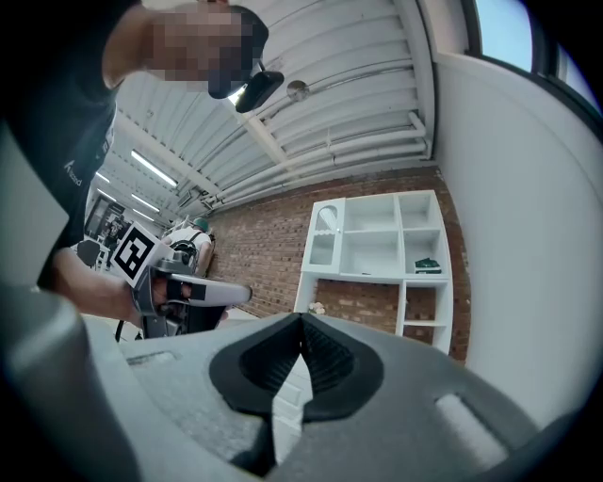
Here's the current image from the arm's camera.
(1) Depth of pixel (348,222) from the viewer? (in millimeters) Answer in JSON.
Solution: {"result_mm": 1211}
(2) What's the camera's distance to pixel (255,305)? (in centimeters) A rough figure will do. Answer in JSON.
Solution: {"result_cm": 159}
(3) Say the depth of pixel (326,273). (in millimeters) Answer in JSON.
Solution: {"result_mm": 1014}
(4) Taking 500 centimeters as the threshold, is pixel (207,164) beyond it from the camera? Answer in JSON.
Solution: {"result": false}
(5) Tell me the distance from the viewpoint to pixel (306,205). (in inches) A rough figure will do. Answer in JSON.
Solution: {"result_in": 75}
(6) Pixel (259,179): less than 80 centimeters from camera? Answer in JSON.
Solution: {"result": false}
